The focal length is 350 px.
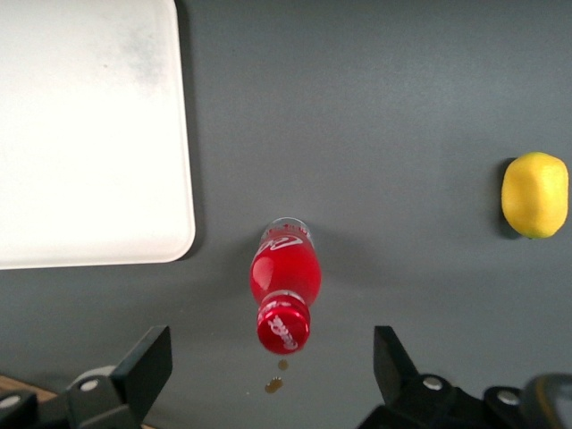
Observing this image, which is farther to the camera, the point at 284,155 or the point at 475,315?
the point at 475,315

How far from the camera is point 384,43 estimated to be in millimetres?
326

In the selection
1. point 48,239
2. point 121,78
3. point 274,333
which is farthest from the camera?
point 48,239

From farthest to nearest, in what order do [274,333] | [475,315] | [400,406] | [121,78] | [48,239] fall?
[475,315] → [48,239] → [121,78] → [274,333] → [400,406]

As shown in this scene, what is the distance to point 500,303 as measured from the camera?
0.372 meters

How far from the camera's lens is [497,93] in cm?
33.6

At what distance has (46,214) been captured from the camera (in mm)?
345

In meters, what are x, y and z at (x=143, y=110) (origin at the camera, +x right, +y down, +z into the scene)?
(-0.142, -0.101, 0.331)

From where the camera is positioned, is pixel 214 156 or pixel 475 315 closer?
pixel 214 156

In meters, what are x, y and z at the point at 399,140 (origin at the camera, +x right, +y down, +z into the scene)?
(0.108, -0.074, 0.341)

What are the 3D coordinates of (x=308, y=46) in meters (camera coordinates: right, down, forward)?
(0.018, -0.160, 0.325)

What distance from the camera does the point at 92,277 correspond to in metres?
0.358

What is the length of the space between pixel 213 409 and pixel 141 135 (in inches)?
12.12

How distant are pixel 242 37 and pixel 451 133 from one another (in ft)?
0.734

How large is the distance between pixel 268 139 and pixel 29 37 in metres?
0.241

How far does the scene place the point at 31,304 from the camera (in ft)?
1.186

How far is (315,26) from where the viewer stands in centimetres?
32.2

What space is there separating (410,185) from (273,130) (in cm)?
14.9

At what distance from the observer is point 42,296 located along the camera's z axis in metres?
0.360

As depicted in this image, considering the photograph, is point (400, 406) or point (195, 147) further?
point (195, 147)

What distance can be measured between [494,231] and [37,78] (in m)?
0.479

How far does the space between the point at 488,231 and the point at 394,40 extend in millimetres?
215

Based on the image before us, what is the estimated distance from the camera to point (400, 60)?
1.079ft
